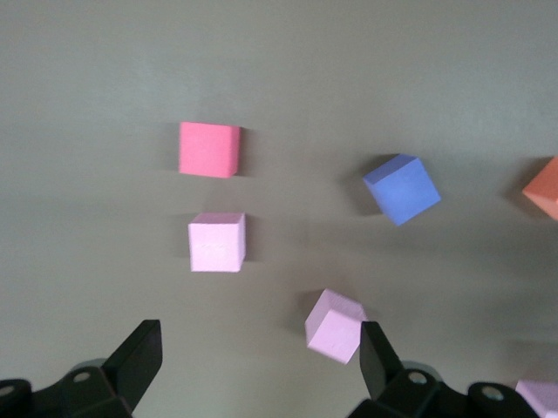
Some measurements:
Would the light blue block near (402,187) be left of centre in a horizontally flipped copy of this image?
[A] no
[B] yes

B

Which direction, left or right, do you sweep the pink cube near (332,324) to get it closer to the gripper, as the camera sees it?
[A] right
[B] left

B

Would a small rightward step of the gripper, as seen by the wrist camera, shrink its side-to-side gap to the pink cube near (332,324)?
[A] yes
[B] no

A

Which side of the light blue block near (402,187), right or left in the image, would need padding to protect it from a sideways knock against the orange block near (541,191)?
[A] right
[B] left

A

